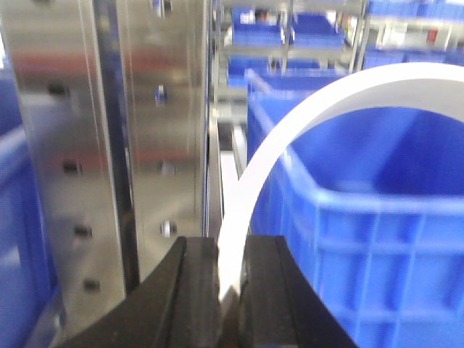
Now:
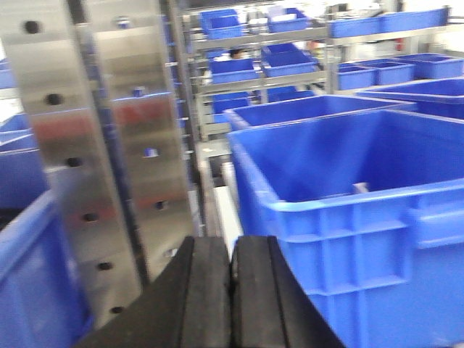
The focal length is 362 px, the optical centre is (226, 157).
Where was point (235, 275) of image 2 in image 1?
on the gripper
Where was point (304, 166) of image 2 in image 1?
[327, 148]
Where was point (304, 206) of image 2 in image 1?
[353, 205]
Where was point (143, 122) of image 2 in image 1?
[157, 56]
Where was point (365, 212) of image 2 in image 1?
[431, 224]
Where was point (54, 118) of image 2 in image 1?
[35, 27]
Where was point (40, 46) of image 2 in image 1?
out of view
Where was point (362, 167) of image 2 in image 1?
[389, 159]
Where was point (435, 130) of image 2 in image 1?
out of view
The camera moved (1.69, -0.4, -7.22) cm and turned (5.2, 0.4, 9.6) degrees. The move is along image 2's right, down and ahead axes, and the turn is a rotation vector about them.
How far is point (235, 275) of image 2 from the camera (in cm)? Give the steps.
Same point in image 1: it moves with the camera, so can't triangulate
Depth by eye ≈ 9.0 cm
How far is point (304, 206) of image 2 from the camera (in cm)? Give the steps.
Same point in image 1: (353, 205)
Lens distortion: small
Without the rotation = (353, 205) rotated by (-5.2, -0.4, -9.6) degrees = (361, 217)
Disparity in x = 361 - 304 = 57 px
Pixels from centre = 361 - 226 = 135 px
Depth = (focal length · move right - pixels from centre · move ahead) / disparity = (362 · 1.69 - 135 · (-7.22)) / 57 = (611.78 - (-974.7)) / 57 = 1586.48 / 57 = 27.8 cm
